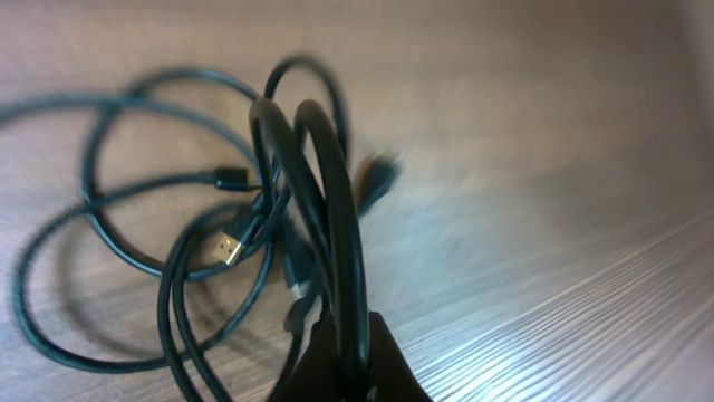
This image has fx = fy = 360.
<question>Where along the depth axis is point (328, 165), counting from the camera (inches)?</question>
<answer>3.1 in</answer>
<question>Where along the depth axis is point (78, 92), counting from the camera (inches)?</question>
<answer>7.7 in</answer>
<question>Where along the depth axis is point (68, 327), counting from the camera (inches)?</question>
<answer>7.1 in</answer>
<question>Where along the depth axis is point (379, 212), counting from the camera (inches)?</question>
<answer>10.7 in</answer>
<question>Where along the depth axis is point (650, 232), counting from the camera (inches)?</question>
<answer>17.5 in</answer>
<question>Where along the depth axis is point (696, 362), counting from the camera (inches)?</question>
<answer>18.0 in</answer>
